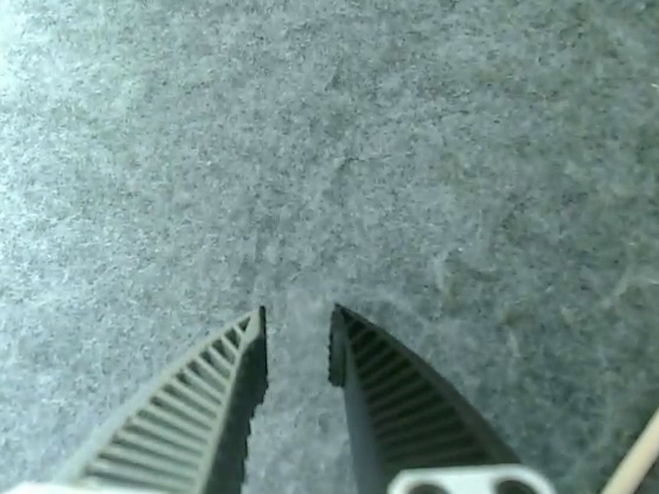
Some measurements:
- Is the spot at 510,430 nearer than 10 cm to the camera or not? Yes or no?
= no
- How do the spot at 245,13 and the spot at 427,274 compare, which is closer to the camera?
= spot at 427,274
- depth from camera for the spot at 544,337
Answer in centimetres. No need to be exact. Digits only.
= 17
- Find how much deeper the spot at 461,334 is than the spot at 394,468 in this image. Answer in centimetres. No need to be exact. Digits only.
= 8
- Measure the straight-line distance from the spot at 245,13 to the spot at 205,295. Answer in centimetres. No need to be exact. Digits only.
= 11
- Report the depth value at the spot at 205,295. Answer in centimetres. No need to be exact. Digits only.
= 18
- I'd like to know the distance between the spot at 427,274 and the spot at 394,468. Answer in centimetres. No need to be exact. Digits only.
= 10
